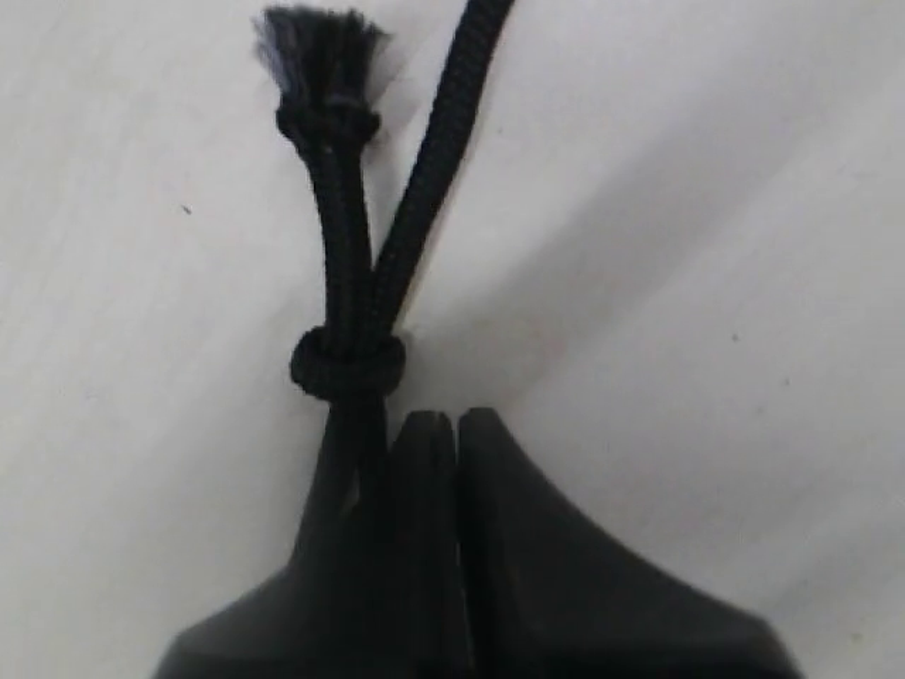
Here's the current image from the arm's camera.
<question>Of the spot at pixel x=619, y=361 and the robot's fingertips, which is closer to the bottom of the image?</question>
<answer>The robot's fingertips</answer>
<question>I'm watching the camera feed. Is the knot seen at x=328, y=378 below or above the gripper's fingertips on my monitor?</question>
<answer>Above</answer>
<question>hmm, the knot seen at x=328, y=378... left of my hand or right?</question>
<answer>left</answer>
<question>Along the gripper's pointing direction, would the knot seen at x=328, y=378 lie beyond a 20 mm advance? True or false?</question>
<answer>False</answer>
